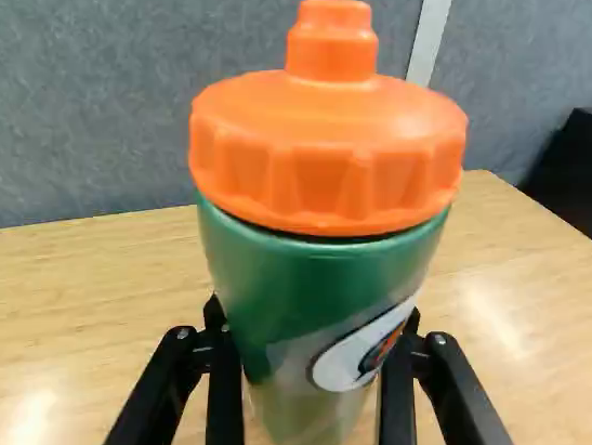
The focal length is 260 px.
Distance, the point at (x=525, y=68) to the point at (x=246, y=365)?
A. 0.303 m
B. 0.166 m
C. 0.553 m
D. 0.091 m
C
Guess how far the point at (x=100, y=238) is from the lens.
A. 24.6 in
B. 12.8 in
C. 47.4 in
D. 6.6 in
B
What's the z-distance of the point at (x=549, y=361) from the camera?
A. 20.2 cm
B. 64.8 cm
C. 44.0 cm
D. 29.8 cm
A
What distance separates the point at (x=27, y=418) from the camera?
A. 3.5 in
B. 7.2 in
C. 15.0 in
B
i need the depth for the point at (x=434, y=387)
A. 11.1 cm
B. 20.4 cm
A
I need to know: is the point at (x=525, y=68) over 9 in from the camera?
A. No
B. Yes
B
